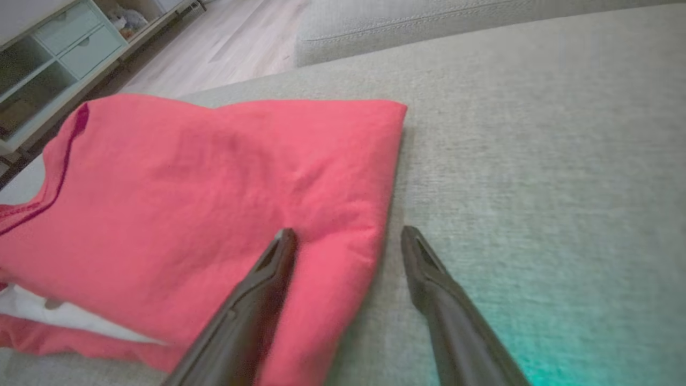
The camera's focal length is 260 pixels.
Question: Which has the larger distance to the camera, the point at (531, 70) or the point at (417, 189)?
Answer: The point at (531, 70).

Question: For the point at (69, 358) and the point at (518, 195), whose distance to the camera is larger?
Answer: The point at (69, 358) sits farther back.

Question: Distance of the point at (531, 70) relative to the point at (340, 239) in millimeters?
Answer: About 145 mm apart.

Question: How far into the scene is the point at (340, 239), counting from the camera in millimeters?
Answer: The camera is 94 mm from the point at (340, 239).

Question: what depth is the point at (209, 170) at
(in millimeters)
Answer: Close to 112 mm.

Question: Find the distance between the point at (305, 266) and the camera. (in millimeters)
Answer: That's 94 mm.

